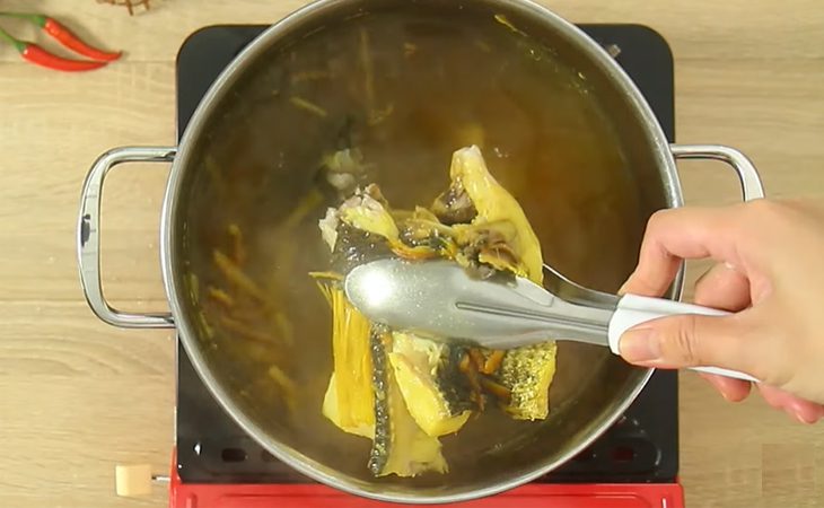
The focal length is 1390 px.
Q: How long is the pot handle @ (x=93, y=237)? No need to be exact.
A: 97 mm
